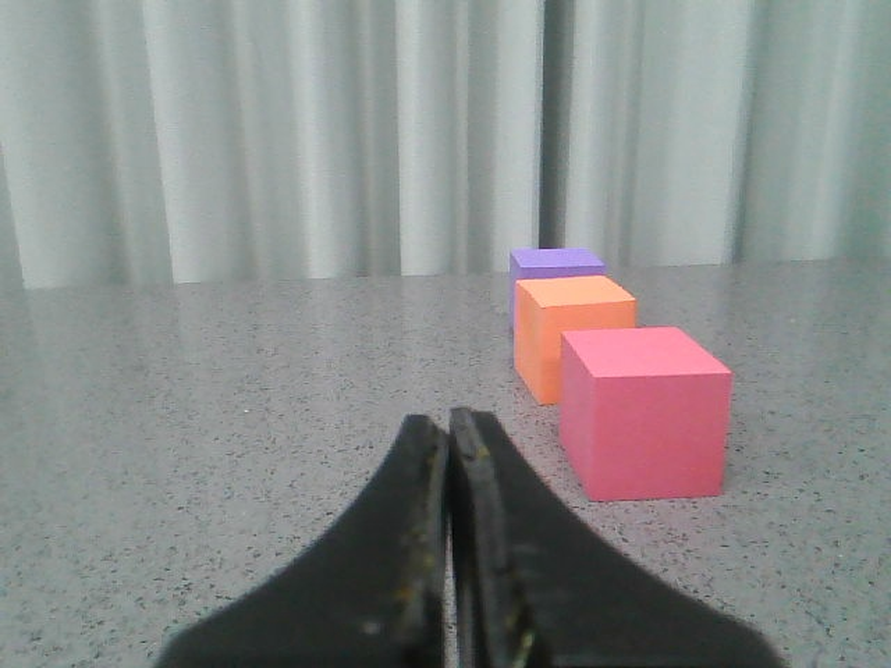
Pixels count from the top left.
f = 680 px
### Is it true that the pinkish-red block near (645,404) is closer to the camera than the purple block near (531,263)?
yes

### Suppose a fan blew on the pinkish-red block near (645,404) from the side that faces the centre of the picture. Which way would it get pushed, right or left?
right

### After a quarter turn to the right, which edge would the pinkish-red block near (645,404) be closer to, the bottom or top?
bottom

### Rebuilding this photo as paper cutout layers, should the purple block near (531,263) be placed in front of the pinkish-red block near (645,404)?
no

